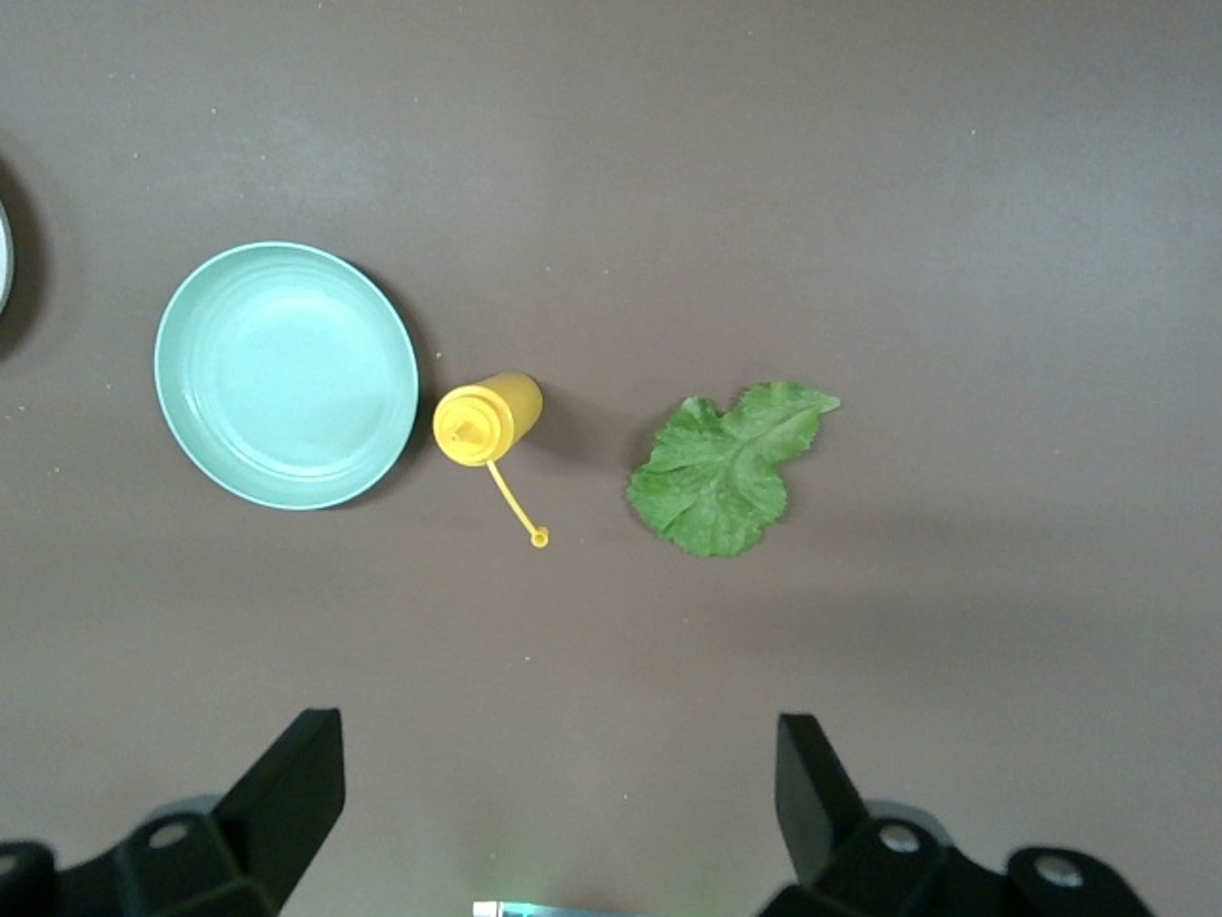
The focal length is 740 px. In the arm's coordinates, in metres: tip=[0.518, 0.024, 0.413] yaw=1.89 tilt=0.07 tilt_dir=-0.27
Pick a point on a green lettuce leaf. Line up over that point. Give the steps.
Green lettuce leaf: at (707, 491)
Where the gripper would land: (618, 444)
Gap right in the image ~ 0.068 m
Gap up in the image ~ -0.036 m
Image right, in the arm's axes = (cos(yaw), sin(yaw)) = (cos(1.89), sin(1.89)) = (-0.314, 0.949)
Image up, in the arm's axes = (-sin(yaw), cos(yaw)) = (-0.949, -0.314)
Move = gap right * image right + gap up * image up = 0.068 * (-0.314, 0.949) + (-0.036) * (-0.949, -0.314) = (0.013, 0.076) m
New position = tip + move = (0.518, 0.024) + (0.013, 0.076) = (0.531, 0.100) m
Length of the move = sqrt(0.013**2 + 0.076**2) = 0.077 m
Already lined up (within 0.02 m)? 0.077 >= 0.02, so no
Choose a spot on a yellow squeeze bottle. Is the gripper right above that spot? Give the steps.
Yellow squeeze bottle: at (482, 419)
Where the gripper would land: (618, 444)
Gap right in the image ~ -0.073 m
Gap up in the image ~ 0.038 m
Image right, in the arm's axes = (cos(yaw), sin(yaw)) = (cos(1.89), sin(1.89)) = (-0.314, 0.949)
Image up, in the arm's axes = (-sin(yaw), cos(yaw)) = (-0.949, -0.314)
Move = gap right * image right + gap up * image up = -0.073 * (-0.314, 0.949) + 0.038 * (-0.949, -0.314) = (-0.013, -0.081) m
New position = tip + move = (0.518, 0.024) + (-0.013, -0.081) = (0.505, -0.057) m
Length of the move = sqrt((-0.013)**2 + (-0.081)**2) = 0.082 m
Lined up (within 0.02 m)? 0.082 >= 0.02, so no
